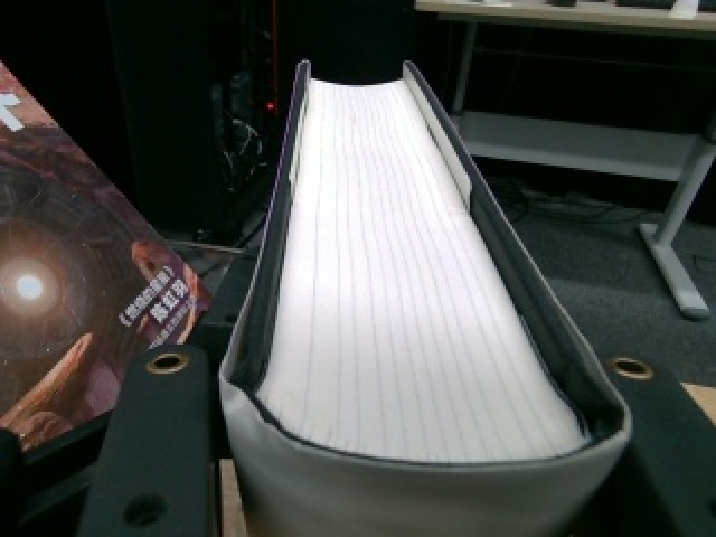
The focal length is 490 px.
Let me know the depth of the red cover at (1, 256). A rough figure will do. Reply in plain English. The range from the camera to the red cover at (1, 256) is 16 cm.
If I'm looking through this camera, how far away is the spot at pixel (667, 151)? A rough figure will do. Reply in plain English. The spot at pixel (667, 151) sits 155 cm from the camera.
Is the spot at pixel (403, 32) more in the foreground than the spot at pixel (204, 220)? Yes
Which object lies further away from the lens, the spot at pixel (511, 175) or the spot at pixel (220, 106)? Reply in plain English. In terms of distance to the camera, between the spot at pixel (511, 175) and the spot at pixel (220, 106) the larger belongs to the spot at pixel (511, 175).
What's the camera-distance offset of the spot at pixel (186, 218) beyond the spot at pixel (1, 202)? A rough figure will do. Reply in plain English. The depth gap between the spot at pixel (1, 202) and the farther spot at pixel (186, 218) is 134 cm.
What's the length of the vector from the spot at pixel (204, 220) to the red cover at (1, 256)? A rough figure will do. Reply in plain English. The spot at pixel (204, 220) and the red cover at (1, 256) sit about 140 cm from each other.
